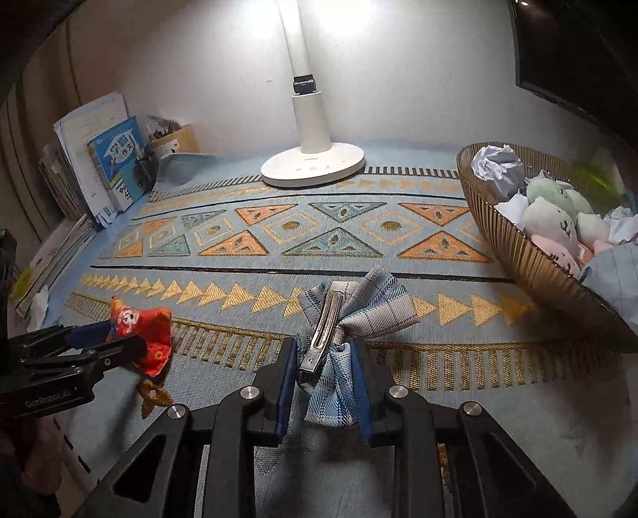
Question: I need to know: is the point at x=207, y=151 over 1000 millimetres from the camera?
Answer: No.

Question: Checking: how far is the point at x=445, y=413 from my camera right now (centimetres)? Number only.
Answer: 6.7

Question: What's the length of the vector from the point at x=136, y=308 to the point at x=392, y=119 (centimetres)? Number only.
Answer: 45.0

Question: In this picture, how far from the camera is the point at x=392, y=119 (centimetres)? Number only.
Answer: 33.4

